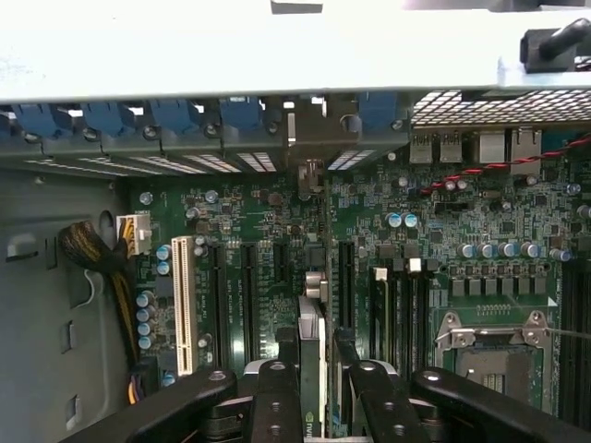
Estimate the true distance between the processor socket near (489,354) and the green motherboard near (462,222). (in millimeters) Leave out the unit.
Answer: 88
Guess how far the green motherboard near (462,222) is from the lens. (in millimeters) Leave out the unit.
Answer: 229
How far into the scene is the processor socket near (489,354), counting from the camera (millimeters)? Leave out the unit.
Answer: 232
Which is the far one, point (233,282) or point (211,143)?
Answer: point (233,282)
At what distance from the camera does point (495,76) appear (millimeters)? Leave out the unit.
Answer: 78
